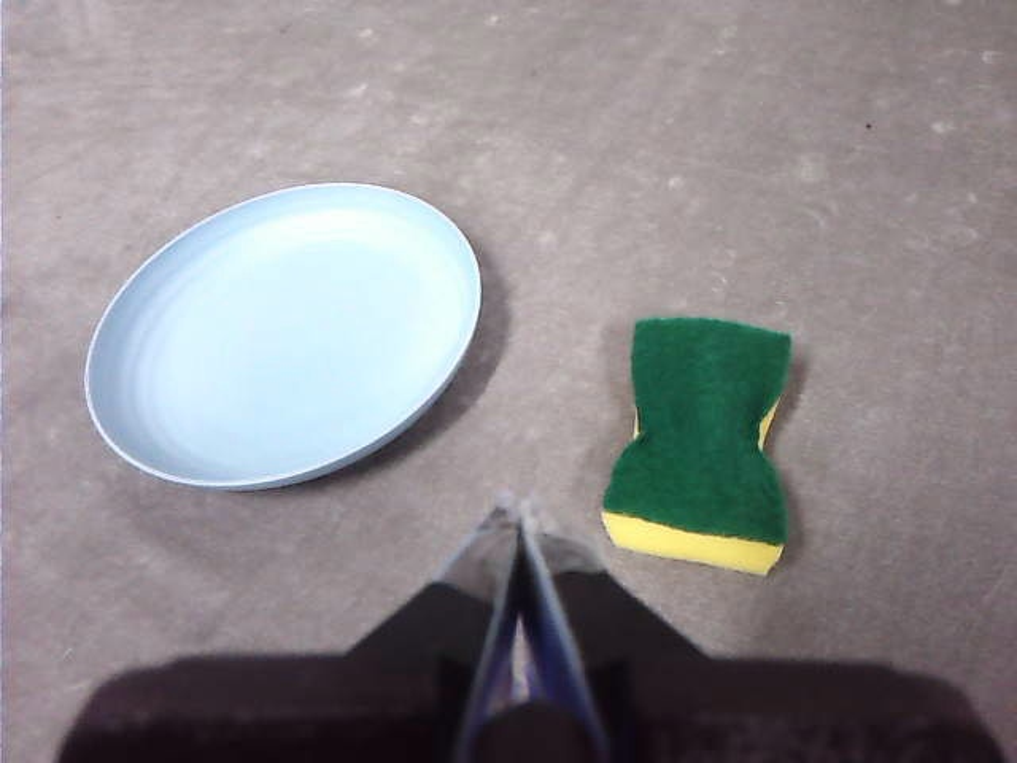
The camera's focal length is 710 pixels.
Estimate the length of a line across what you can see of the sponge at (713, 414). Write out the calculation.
Actual size: about 10.2 cm
Edges: (687, 559), (730, 323)
Size in the image = sqrt((730 - 687)^2 + (559 - 323)^2) = 240 px
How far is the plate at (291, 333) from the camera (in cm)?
34.7
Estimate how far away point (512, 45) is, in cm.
54.0
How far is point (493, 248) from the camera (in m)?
0.412
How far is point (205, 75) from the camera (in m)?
0.571
